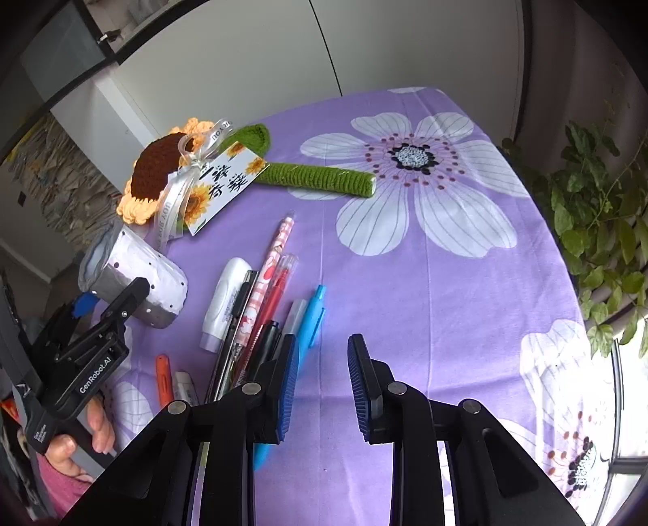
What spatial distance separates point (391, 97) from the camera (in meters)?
0.31

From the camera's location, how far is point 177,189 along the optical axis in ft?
0.76

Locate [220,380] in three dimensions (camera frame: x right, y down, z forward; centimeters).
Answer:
(-7.3, 7.5, 16.0)

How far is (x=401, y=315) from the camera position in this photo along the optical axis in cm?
16.0

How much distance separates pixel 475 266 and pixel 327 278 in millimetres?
113

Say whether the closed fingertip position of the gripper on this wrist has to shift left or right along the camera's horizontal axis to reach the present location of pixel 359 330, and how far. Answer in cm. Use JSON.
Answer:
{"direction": "right", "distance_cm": 2.4}

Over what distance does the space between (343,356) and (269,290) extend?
0.248 feet

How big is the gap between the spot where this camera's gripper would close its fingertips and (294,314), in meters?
0.06

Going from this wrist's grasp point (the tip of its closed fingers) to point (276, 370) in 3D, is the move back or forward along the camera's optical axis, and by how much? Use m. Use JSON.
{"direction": "back", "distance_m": 0.040}

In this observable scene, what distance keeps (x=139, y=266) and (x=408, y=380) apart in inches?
8.57

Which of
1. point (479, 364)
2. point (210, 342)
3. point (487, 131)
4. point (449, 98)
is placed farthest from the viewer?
point (487, 131)

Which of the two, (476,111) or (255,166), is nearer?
(255,166)

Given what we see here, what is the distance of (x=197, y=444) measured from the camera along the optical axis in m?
0.06

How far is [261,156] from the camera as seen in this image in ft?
0.97

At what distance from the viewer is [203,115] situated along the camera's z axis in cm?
51.5

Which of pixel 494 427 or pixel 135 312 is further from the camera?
pixel 135 312

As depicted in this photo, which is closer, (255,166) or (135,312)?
(135,312)

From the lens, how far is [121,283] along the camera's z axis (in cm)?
15.2

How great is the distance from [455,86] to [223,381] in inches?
30.01

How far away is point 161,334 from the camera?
0.21 meters

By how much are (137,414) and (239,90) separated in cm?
67.4

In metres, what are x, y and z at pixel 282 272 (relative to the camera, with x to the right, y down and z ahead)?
(-0.031, -0.004, 0.196)

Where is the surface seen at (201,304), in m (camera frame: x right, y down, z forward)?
(-0.113, 0.025, 0.213)

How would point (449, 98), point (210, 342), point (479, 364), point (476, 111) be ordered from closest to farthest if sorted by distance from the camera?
1. point (479, 364)
2. point (210, 342)
3. point (449, 98)
4. point (476, 111)

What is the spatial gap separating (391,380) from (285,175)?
0.696ft

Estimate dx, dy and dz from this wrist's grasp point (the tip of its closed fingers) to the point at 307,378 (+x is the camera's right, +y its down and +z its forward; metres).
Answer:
(-0.011, 0.031, 0.028)

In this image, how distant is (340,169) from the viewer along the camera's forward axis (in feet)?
0.70
